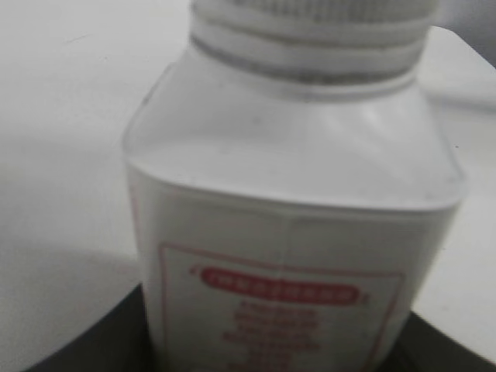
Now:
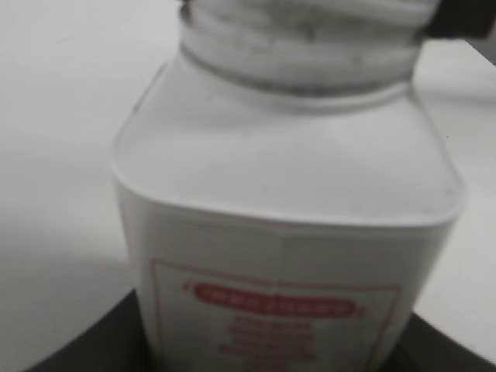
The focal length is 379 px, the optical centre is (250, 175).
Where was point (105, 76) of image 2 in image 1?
[122, 86]
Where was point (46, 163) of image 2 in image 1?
[64, 170]
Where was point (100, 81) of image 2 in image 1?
[118, 91]
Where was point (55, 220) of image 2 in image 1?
[72, 228]
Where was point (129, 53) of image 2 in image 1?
[146, 63]
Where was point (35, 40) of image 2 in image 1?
[55, 49]
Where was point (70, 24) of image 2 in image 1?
[90, 34]
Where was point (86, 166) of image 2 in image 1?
[103, 174]
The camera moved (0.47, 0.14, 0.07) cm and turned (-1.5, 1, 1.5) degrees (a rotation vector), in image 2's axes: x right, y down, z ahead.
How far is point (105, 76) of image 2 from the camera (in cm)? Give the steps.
Same point in image 1: (122, 86)
Lens distortion: small
Corrected for the turn = (122, 86) rotated by (1.5, -1, -1.5) degrees = (111, 78)
Shift in x = 111 - 105 = 6 px, too small to triangulate
Depth by eye ≈ 27.0 cm
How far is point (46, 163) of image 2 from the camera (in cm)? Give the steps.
Same point in image 1: (64, 170)
Lens distortion: small
Corrected for the turn = (64, 170) rotated by (1.5, -1, -1.5) degrees = (55, 165)
Shift in x = 55 - 46 = 9 px, too small to triangulate
Depth by eye ≈ 19.7 cm
